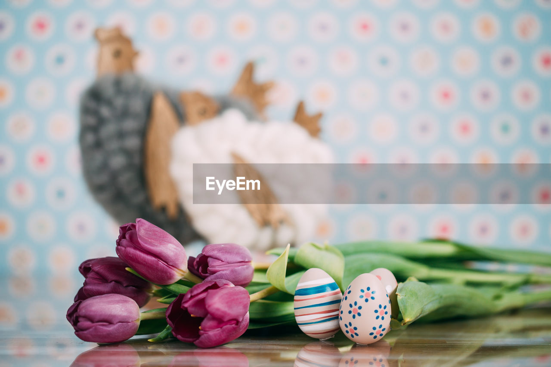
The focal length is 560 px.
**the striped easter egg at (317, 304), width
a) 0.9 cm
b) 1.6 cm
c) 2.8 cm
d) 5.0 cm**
c

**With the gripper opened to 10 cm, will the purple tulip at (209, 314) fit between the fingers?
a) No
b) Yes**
b

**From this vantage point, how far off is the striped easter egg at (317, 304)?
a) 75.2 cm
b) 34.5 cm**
b

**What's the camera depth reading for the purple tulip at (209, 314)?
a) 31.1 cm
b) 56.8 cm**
a

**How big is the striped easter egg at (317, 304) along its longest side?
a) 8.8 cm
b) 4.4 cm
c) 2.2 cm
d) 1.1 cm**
b

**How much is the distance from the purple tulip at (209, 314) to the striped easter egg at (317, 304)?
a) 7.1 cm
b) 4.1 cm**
a

